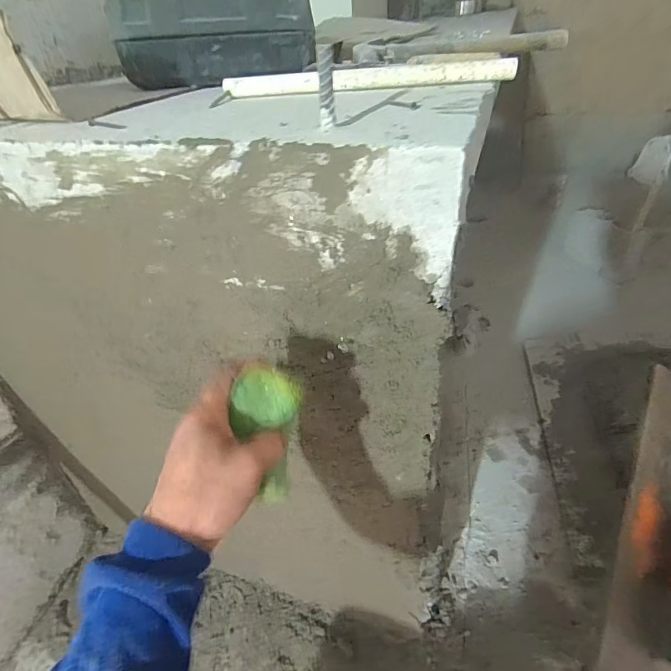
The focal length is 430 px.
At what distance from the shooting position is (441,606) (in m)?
0.81

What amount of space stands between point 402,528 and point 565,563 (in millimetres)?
482

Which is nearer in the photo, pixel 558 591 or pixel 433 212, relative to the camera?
pixel 433 212

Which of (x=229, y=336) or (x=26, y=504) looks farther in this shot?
(x=26, y=504)

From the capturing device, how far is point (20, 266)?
0.51 meters

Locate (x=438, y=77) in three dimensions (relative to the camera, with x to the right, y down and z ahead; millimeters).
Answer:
(113, -282, 473)

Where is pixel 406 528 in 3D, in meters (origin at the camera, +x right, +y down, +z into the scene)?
(0.095, 0.257, 0.577)

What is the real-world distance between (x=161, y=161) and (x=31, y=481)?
28.74 inches

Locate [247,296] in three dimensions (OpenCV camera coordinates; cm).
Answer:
(-8.5, -3.8, 41.6)

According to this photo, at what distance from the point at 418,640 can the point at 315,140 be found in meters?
0.84

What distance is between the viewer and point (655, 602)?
17.02 inches

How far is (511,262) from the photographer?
1.83m

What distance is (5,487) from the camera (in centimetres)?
75.2

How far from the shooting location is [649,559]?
44.3 centimetres

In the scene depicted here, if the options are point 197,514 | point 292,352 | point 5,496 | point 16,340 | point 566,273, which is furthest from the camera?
point 566,273

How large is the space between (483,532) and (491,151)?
2.15 meters

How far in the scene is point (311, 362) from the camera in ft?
1.44

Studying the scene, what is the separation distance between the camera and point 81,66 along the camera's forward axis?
762mm

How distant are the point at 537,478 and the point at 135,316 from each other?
935 mm

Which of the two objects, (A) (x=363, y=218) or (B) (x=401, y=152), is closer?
(B) (x=401, y=152)

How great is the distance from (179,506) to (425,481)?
31.4cm

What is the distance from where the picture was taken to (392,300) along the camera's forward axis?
363 millimetres

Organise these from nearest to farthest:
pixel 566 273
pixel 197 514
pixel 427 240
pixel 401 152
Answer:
pixel 197 514 → pixel 401 152 → pixel 427 240 → pixel 566 273
